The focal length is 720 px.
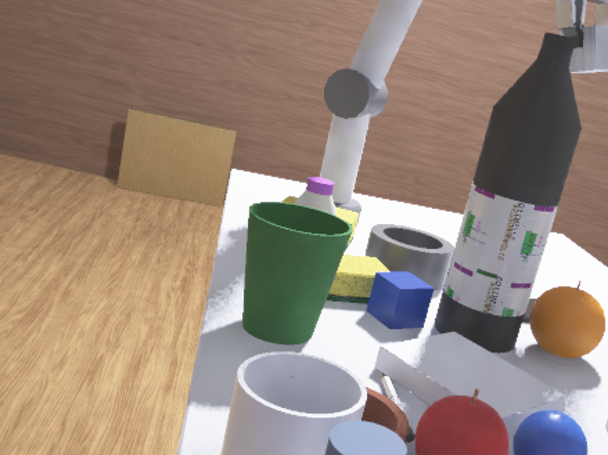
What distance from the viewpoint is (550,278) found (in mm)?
1003

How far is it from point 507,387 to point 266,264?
223mm

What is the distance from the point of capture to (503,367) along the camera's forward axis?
0.612 meters

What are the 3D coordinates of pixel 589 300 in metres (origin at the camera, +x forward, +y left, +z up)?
(0.694, -0.288, -0.075)

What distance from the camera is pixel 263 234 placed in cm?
59.6

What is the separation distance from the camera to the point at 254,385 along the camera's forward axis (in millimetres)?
392

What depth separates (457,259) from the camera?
2.302 feet

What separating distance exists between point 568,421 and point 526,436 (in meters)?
0.031

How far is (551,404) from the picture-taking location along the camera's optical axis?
56.7 cm

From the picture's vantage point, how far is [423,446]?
1.477ft

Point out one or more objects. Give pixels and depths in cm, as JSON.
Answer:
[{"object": "ball", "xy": [549, 444], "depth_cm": 46.0}, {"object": "mug", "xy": [274, 444], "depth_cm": 34.4}]

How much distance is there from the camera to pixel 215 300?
27.14 inches

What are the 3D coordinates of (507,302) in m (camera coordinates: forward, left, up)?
(0.680, -0.198, -0.073)
